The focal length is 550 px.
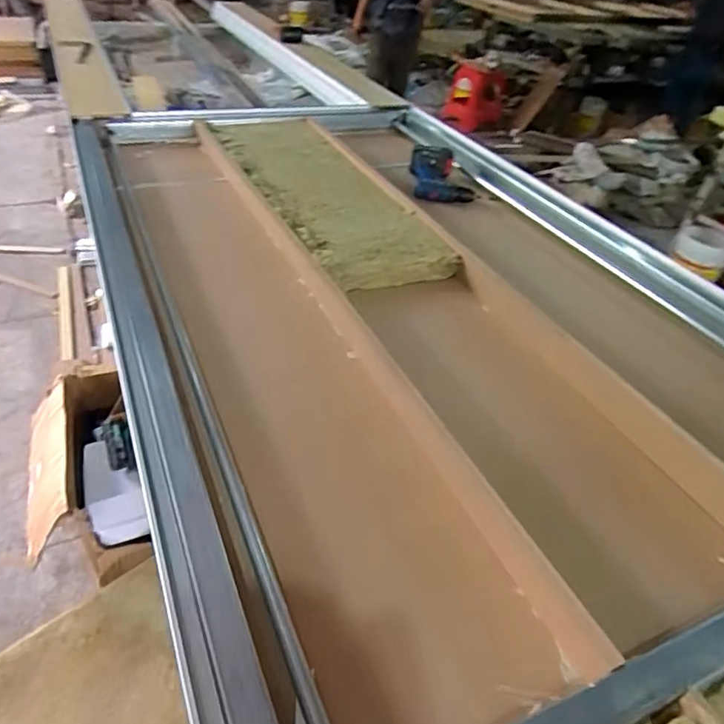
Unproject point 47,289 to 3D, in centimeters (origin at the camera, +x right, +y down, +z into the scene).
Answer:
(-151.9, -35.4, 255.0)

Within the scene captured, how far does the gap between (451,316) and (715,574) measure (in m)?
0.587

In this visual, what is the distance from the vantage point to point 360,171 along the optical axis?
1520mm

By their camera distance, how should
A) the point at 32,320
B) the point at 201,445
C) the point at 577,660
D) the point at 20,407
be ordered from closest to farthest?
1. the point at 577,660
2. the point at 201,445
3. the point at 20,407
4. the point at 32,320

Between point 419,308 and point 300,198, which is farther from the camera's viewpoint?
point 300,198

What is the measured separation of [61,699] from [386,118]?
1856mm

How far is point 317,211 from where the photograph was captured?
122.1 cm

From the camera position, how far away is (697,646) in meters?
0.554

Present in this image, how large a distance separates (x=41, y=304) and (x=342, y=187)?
1765 mm

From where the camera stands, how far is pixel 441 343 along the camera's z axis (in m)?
1.082

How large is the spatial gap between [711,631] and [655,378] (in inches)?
25.53

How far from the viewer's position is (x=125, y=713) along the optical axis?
3.716 feet

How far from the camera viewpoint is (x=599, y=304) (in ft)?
4.116

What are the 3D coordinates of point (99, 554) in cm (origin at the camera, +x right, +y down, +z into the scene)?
(-59.4, 43.3, 120.6)

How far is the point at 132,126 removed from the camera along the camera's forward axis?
1.555 m

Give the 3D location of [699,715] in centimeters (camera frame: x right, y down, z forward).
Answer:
(29.3, 30.6, 49.9)

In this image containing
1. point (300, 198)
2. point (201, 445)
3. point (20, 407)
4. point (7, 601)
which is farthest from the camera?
point (20, 407)

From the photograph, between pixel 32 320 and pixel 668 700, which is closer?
pixel 668 700

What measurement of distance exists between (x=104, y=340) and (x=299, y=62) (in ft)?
5.220

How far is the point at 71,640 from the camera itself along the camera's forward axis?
1.154m

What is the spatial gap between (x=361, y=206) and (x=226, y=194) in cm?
36.0

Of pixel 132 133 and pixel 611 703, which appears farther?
pixel 132 133

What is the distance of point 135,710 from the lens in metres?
1.136
